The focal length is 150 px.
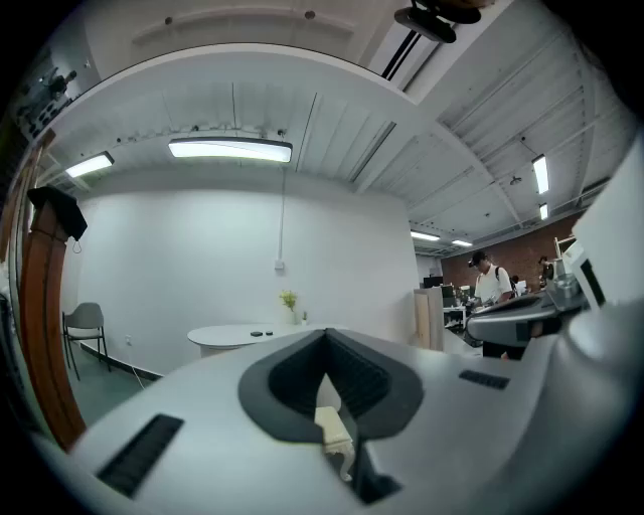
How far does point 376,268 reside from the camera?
159.9 cm

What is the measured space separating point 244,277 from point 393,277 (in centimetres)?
155.3

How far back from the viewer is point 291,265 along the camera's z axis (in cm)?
135.5

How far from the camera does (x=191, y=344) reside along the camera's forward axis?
94.2 centimetres

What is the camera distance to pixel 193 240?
112.8 cm

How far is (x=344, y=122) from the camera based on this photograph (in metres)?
1.03

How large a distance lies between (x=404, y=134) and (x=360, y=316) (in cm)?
174.0

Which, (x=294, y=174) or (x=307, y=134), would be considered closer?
(x=307, y=134)

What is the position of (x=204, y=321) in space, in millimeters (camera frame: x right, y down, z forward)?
(-983, 534, 1026)

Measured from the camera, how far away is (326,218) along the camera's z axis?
1.56 meters

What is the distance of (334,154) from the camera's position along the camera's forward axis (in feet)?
4.54

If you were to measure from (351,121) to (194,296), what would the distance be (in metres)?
2.00

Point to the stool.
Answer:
(332, 428)

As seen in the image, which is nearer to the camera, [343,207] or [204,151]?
[204,151]

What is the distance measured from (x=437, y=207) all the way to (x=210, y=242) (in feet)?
10.62

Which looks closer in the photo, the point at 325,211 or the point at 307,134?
the point at 307,134

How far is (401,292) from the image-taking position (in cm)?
162.6

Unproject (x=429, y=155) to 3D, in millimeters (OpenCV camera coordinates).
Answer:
(1151, -1107, 1249)
